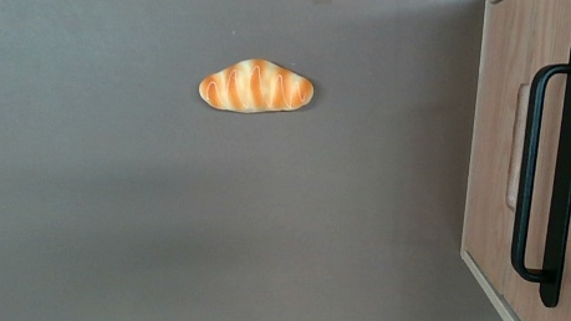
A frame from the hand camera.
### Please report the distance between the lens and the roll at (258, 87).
About 22.5 in from the camera.

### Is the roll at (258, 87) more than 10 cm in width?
no

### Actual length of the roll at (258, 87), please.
Maybe 5.4 in.

